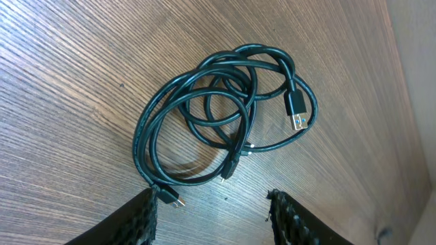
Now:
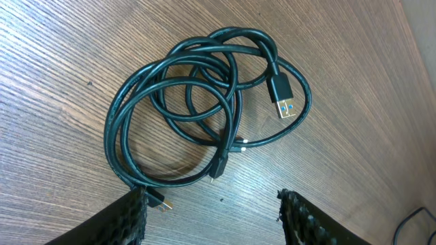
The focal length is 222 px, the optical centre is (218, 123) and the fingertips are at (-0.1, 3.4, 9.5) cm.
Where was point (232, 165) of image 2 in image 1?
[238, 167]
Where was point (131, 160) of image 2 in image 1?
[157, 161]
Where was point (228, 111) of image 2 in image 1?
[246, 119]
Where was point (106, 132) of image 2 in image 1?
[137, 134]
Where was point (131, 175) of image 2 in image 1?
[154, 173]
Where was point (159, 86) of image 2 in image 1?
[193, 95]
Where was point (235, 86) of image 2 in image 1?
[253, 97]
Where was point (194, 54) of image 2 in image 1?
[223, 67]
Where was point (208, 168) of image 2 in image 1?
[219, 169]
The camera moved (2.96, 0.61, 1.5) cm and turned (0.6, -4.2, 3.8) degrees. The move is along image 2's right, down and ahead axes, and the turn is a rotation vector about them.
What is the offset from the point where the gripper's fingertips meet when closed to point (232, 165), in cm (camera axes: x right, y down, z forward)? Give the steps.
In image 1: (238, 167)
Lens distortion: small
With the camera's turn undone = (238, 167) rotated by (-0.6, 4.2, -3.8) degrees = (258, 168)
Shift in x = 258 - 232 = 26 px
Pixels from centre = 258 - 218 = 40 px
Depth = (focal length · move right - pixels from centre · move ahead) / shift = (222 · 2.96 - 40 · 1.5) / 26 = (657.12 - 60) / 26 = 597.12 / 26 = 23.0 cm
Right of the camera = (x - centre x) · depth / focal length = (232 - 218) · 23.0 / 222 = 1.5 cm
Down from the camera = (y - centre y) · depth / focal length = (165 - 123) · 23.0 / 222 = 4.4 cm
Offset = (right, down, depth) - fingertips = (1.5, 4.4, 23.0) - (-0.1, 3.4, 9.5) = (1.6, 1.0, 13.5) cm
Would closing now pinch that exact spot? no
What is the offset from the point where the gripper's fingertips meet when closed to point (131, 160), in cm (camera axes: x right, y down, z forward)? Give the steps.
In image 1: (157, 161)
Lens distortion: small
With the camera's turn undone = (157, 161) rotated by (-0.6, 4.2, -3.8) degrees = (177, 166)
Shift in x = 177 - 131 = 46 px
Pixels from centre = 177 - 218 = -41 px
Depth = (focal length · move right - pixels from centre · move ahead) / shift = (222 · 2.96 - (-41) · 1.5) / 46 = (657.12 - (-61.5)) / 46 = 718.62 / 46 = 15.6 cm
Right of the camera = (x - centre x) · depth / focal length = (131 - 218) · 15.6 / 222 = -6.1 cm
Down from the camera = (y - centre y) · depth / focal length = (160 - 123) · 15.6 / 222 = 2.6 cm
Offset = (right, down, depth) - fingertips = (-6.1, 2.6, 15.6) - (-0.1, 3.4, 9.5) = (-6.0, -0.8, 6.1) cm
Would closing now pinch that exact spot? no
